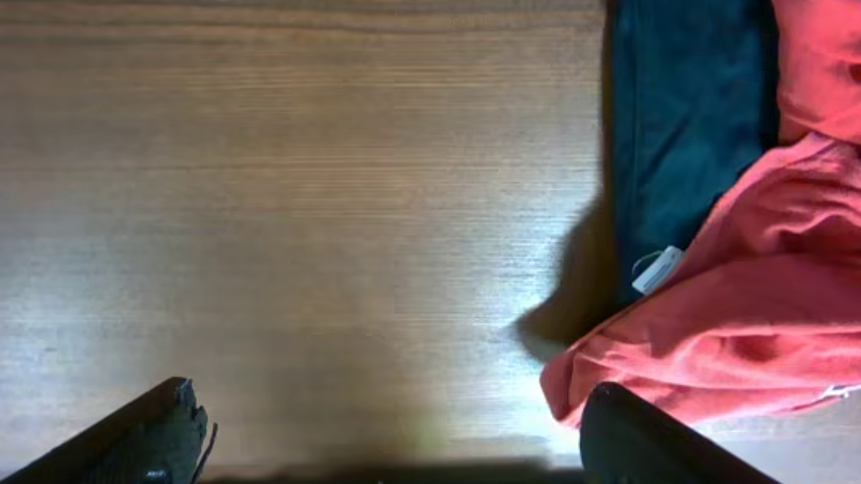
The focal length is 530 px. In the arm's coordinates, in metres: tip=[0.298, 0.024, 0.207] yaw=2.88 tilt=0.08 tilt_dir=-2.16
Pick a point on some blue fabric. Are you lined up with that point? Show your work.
Blue fabric: at (692, 21)
Where the gripper would land: (383, 142)
Error right in the image ≈ 0.153 m
Error up in the image ≈ 0.066 m
Image right, in the arm's axes = (cos(yaw), sin(yaw)) = (cos(2.88), sin(2.88)) = (-0.966, 0.259)
Image up, in the arm's axes = (-sin(yaw), cos(yaw)) = (-0.259, -0.966)
Move = error right × image right + error up × image up = 0.153 × (-0.966, 0.259) + 0.066 × (-0.259, -0.966) = (-0.165, -0.024) m
Goal = tip + move = (0.298, 0.024) + (-0.165, -0.024) = (0.133, 0.000) m
Length of the move = √((-0.165)² + (-0.024)²) = 0.167 m
Lined up (within 0.02 m)? 0.167 ≥ 0.02, so no
